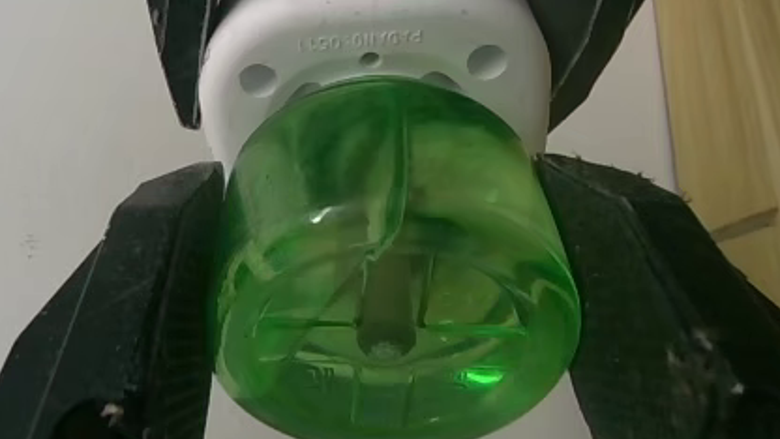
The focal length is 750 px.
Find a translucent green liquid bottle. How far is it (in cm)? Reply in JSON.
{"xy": [400, 314], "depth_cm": 8.0}
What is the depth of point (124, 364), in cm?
6.1
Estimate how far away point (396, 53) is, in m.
0.098
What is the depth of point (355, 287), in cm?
7.8
